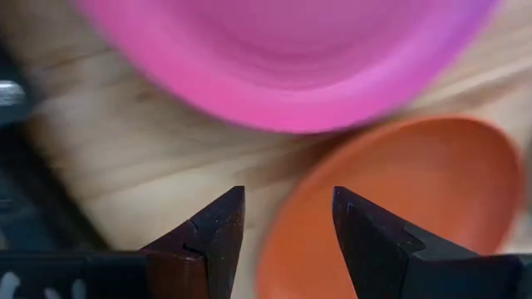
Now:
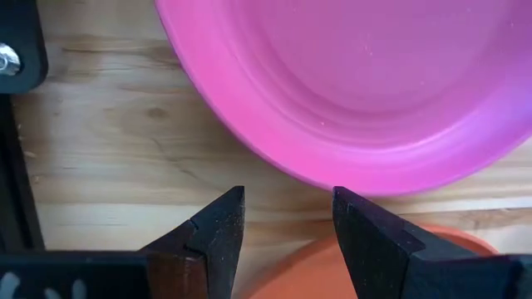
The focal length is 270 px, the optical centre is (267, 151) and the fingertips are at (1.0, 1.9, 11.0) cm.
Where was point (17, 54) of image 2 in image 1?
[18, 84]
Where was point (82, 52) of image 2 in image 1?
[61, 65]
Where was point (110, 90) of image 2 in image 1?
[98, 89]
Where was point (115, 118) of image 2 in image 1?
[111, 111]
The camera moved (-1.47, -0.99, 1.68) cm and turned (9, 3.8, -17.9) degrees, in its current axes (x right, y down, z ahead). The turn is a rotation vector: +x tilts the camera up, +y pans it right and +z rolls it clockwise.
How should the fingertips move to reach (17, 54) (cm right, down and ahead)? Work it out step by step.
Match in image 1: (18, 84)
Lens distortion: small
Without the rotation = (18, 84) rotated by (-9, -3.8, 17.9) degrees = (24, 48)
Disparity in x = 24 - 17 = 7 px, too small to triangulate
Depth by eye ≈ 10.2 cm
Right of the camera ≈ -9.6 cm
Down from the camera ≈ -3.7 cm
Offset = (right, down, depth) - fingertips = (-9.6, -3.7, 10.2) - (1.0, 1.9, 11.0) = (-10.6, -5.6, -0.8) cm
If I closed now, would that point be between the fingertips? no
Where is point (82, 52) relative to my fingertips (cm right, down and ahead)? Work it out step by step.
Match in image 1: (61, 65)
Lens distortion: small
Without the rotation = (61, 65) rotated by (-9, -3.8, 17.9) degrees = (74, 46)
Disparity in x = 74 - 82 = -8 px, too small to triangulate
Depth by eye ≈ 11.4 cm
Right of the camera = (x - centre x) · depth / focal length = (82 - 267) · 11.4 / 270 = -7.8 cm
Down from the camera = (y - centre y) · depth / focal length = (52 - 151) · 11.4 / 270 = -4.2 cm
Offset = (right, down, depth) - fingertips = (-7.8, -4.2, 11.4) - (1.0, 1.9, 11.0) = (-8.8, -6.1, 0.4) cm
If I closed now, would that point be between the fingertips? no
